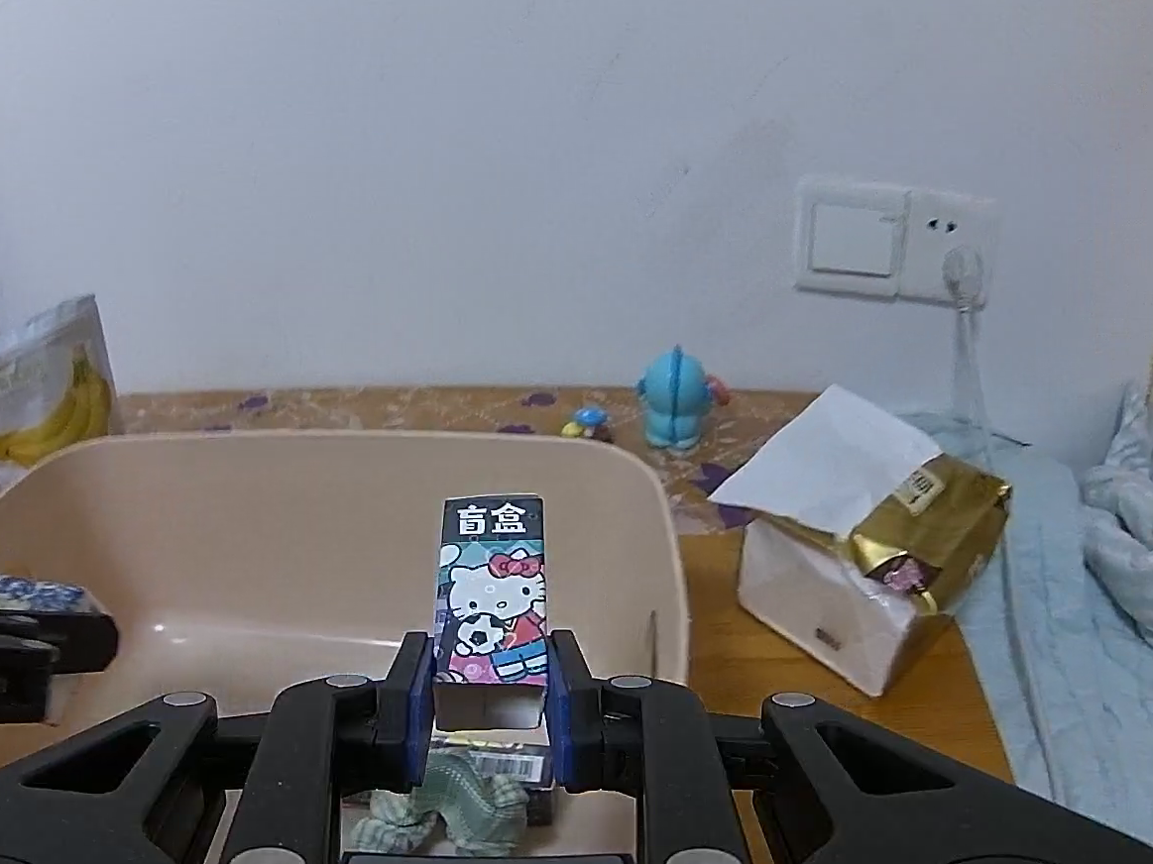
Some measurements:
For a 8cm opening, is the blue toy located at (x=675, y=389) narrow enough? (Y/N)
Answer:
Y
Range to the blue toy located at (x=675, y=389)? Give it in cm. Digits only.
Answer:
47.9
